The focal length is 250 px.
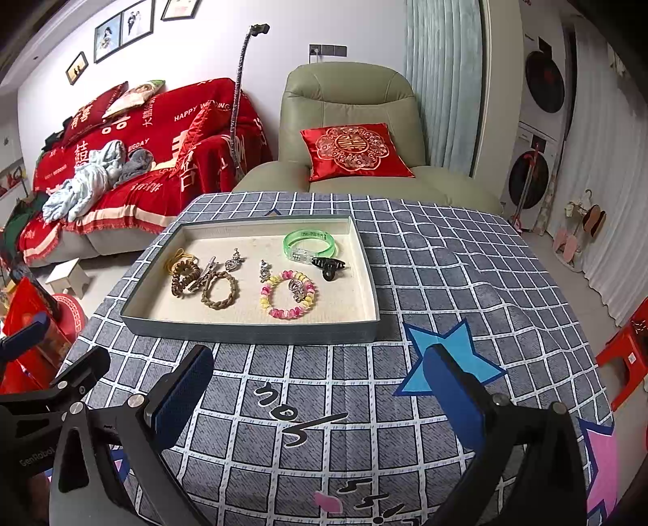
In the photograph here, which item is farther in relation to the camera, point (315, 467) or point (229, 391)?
point (229, 391)

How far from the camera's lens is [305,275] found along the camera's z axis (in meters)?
0.321

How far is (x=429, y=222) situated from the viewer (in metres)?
0.433

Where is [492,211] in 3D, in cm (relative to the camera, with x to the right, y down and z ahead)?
(61.9, -22.8, 70.0)

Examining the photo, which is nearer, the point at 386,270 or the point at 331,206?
the point at 386,270

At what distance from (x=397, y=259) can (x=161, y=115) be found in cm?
172.6

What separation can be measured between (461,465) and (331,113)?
135.6 cm

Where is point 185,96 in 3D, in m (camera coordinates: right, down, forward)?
(-0.842, -1.153, 1.111)

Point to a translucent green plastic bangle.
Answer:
(310,245)

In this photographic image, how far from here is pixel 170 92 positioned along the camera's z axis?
109.6 cm

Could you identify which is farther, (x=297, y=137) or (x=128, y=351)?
(x=297, y=137)

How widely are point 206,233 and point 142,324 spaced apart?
0.208m

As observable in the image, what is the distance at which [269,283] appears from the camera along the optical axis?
0.973ft

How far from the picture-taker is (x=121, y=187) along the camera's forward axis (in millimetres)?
967

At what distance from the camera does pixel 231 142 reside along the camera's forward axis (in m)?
0.819

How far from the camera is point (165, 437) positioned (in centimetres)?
5.8

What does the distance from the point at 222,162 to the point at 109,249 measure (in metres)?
0.893

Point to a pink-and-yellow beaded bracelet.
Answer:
[288, 300]

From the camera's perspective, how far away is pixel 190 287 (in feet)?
0.966
